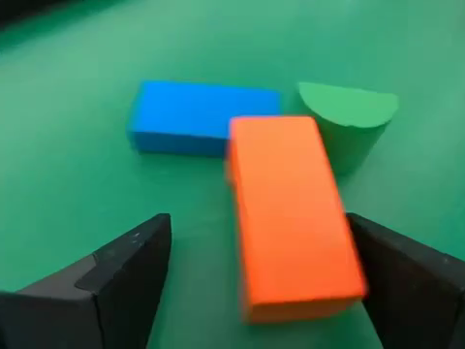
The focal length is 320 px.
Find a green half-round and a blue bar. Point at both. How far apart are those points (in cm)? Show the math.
Green half-round: at (349, 111), depth ~ 11.3 cm
Blue bar: at (198, 115), depth ~ 13.1 cm
Gap across the image ~ 5.6 cm
Depth gap = 13.1 - 11.3 = 1.8 cm
Straight-line distance = sqrt(gap across the image**2 + depth gap**2) = sqrt(5.6**2 + 1.8**2) = 5.9 cm
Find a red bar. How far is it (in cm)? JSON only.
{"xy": [289, 209], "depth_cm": 9.3}
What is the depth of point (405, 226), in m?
0.12
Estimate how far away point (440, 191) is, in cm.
13.1
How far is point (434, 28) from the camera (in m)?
0.20
